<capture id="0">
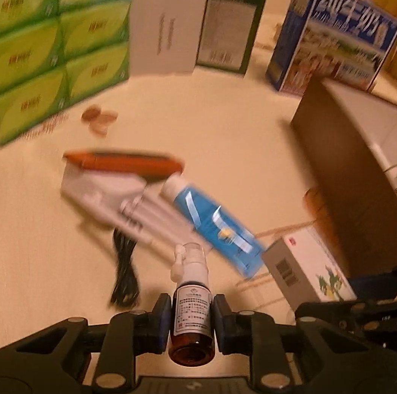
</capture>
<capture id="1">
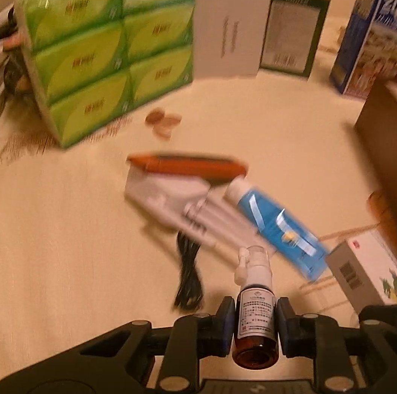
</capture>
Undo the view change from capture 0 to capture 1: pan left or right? Right.
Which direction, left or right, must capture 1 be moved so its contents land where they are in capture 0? Left.
